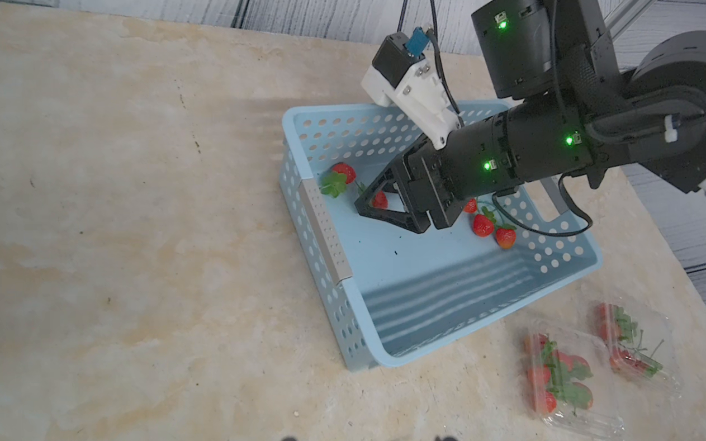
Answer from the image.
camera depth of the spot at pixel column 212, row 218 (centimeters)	32.8
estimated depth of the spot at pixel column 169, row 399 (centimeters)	25.9
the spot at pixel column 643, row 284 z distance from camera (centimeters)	54.0
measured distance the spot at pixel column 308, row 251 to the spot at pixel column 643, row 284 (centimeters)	50.5
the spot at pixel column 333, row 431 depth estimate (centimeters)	29.0
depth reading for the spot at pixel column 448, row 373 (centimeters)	35.0
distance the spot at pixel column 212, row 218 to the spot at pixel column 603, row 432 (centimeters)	41.3
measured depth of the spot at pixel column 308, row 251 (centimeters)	33.8
